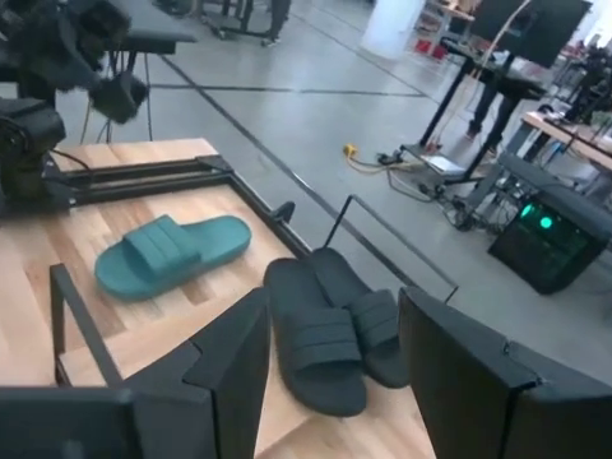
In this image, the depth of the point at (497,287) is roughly 255 cm.
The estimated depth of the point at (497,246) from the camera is 284 cm.
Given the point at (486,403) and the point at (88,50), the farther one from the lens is the point at (88,50).
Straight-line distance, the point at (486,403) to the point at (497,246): 305 cm.
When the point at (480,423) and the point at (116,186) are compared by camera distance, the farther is the point at (116,186).
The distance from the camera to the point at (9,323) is 48 cm.
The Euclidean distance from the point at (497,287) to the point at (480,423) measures 275 cm.
